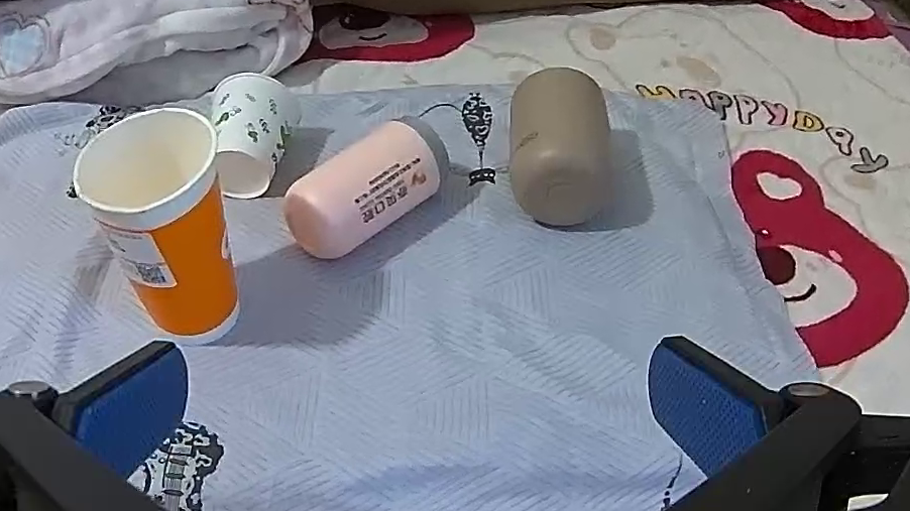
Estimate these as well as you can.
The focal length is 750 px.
1. If the wrist camera rolled 180 degrees about its lens axis, on which side of the pink bottle located at <389, 172> would the orange paper cup appear, right or left?
right
2. Moving from the pink bottle located at <389, 172> to the orange paper cup, does the horizontal pixel coordinate increase?
no
